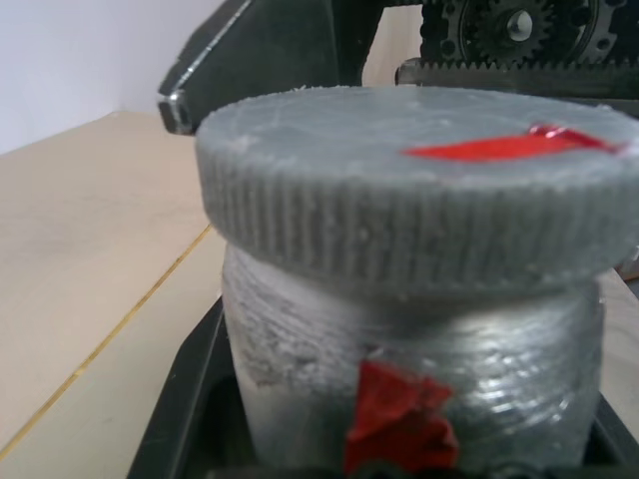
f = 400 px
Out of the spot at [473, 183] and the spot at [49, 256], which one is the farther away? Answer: the spot at [49, 256]
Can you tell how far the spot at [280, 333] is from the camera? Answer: 6.2 cm
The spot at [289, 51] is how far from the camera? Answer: 7.4 cm
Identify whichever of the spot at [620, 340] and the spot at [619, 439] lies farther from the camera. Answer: the spot at [620, 340]
